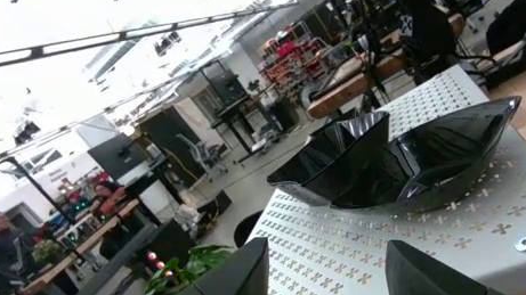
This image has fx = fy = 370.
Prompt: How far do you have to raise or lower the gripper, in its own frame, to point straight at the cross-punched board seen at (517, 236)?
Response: Shift 2.0 centimetres down.

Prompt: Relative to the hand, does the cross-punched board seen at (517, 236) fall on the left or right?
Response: That's right.

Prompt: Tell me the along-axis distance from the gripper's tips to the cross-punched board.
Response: 5.6 centimetres from the fingertips.

